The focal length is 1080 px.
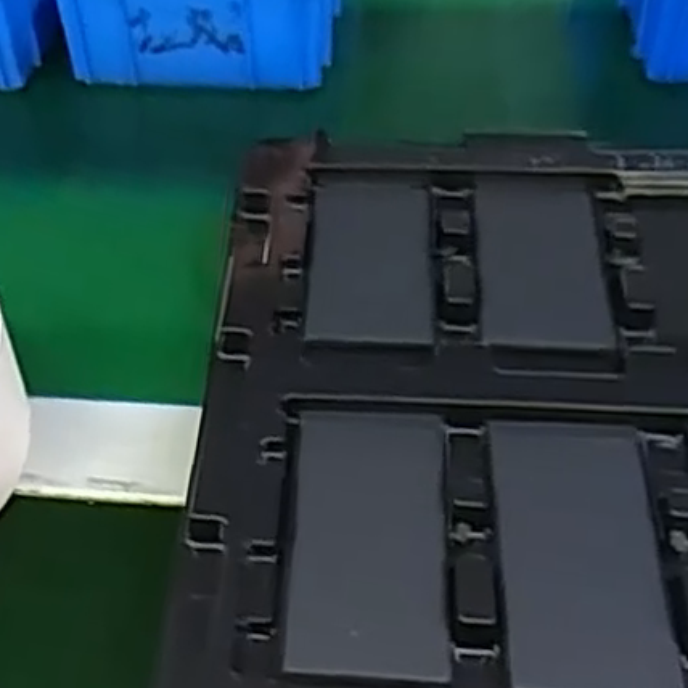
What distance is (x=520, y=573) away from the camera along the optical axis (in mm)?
304

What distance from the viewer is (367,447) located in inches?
13.17

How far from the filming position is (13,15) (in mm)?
509

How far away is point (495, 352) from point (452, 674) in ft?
0.381

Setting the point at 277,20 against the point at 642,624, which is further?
the point at 277,20

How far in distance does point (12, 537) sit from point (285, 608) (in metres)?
0.108

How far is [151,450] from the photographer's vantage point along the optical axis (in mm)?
371

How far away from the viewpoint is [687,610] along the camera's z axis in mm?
293

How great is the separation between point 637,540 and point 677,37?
289 millimetres

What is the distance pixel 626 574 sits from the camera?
30.4 cm

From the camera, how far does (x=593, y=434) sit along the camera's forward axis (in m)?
0.338

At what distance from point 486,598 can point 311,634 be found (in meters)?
0.048

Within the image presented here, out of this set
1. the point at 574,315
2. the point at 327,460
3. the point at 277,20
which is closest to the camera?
the point at 327,460

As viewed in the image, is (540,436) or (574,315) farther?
(574,315)

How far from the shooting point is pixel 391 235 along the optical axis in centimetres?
40.5

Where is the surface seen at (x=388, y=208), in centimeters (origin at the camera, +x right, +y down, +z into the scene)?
(1.7, -5.2, 41.8)

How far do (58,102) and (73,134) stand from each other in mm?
19

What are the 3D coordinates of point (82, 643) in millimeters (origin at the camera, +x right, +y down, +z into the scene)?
(-81, 94, 328)

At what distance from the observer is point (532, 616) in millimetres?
295

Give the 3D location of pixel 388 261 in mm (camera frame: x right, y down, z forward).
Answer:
(16, -30, 395)

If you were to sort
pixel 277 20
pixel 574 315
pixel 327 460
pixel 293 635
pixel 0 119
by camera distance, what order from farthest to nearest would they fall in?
pixel 0 119 → pixel 277 20 → pixel 574 315 → pixel 327 460 → pixel 293 635

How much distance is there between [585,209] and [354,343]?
0.367ft

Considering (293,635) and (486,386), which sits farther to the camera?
(486,386)
